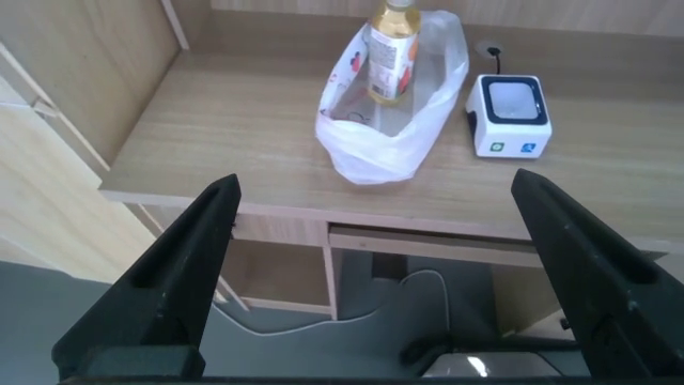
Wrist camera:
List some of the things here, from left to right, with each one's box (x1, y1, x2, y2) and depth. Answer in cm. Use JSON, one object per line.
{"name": "white plastic bag", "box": [316, 11, 469, 185], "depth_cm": 44.1}
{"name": "bottle with yellow drink", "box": [369, 0, 421, 106], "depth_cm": 48.4}

